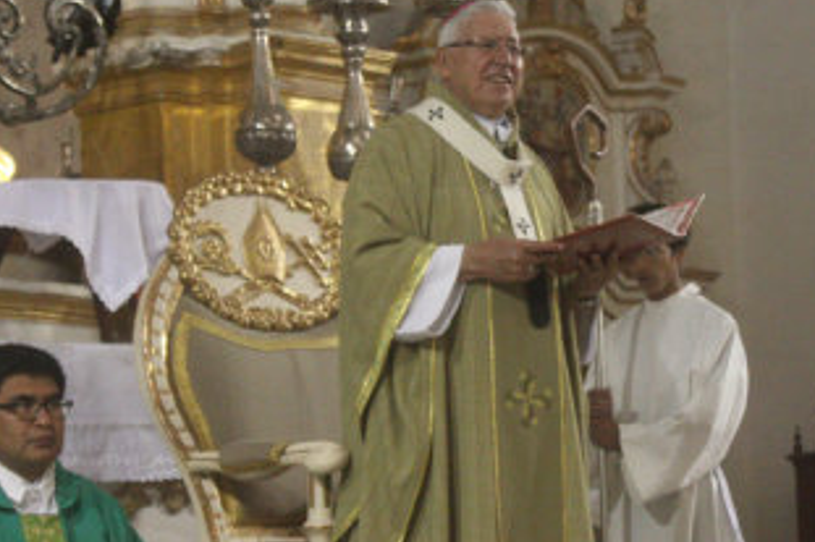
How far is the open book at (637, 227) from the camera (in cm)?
878.7
